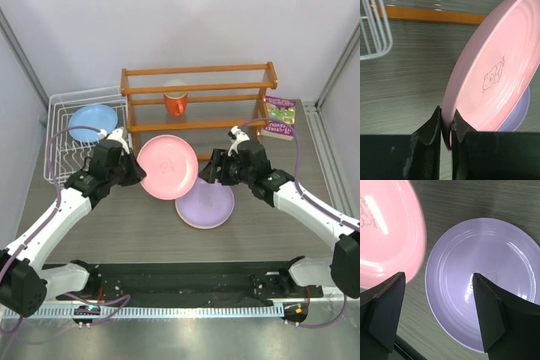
[INFO] the lilac plate at x=497, y=256 forward offset from the fingertips along the gripper's pointing direction (cm): 8
[INFO] TCP lateral offset to the lilac plate at x=497, y=256 (cm; positive means right): 9
